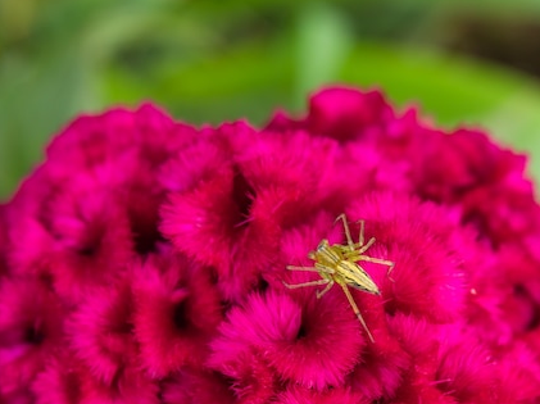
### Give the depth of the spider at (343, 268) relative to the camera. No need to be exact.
About 0.18 meters.

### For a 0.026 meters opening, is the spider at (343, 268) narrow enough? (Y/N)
Y.

